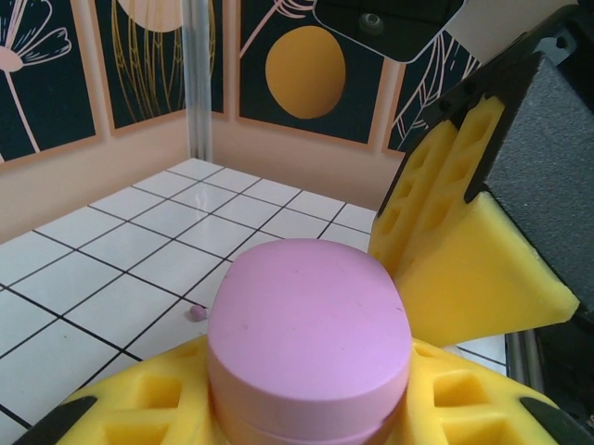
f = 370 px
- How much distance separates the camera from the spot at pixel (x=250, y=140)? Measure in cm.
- approx. 86.8 centimeters
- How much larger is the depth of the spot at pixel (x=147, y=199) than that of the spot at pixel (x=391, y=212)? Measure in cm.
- approx. 57.6 centimeters
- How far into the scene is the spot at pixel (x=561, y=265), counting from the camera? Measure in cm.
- approx. 7.6 centimeters
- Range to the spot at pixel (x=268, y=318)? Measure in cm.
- approx. 6.7 centimeters
